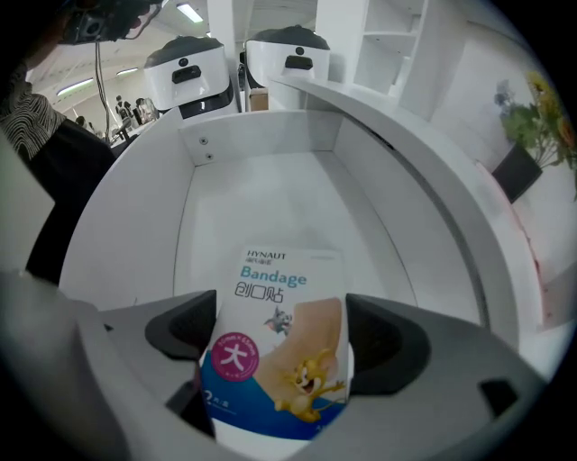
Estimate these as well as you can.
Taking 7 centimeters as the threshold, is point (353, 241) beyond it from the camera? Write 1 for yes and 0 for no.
1

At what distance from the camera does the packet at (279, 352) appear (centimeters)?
It's 7.0 centimeters away.

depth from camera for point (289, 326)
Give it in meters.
Approximately 0.081 meters.

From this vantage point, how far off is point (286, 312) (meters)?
Roughly 0.087 meters.

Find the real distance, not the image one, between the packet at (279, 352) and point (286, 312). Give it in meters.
Straight line: 0.027 meters.

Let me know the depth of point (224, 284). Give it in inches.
5.5 inches, roughly.

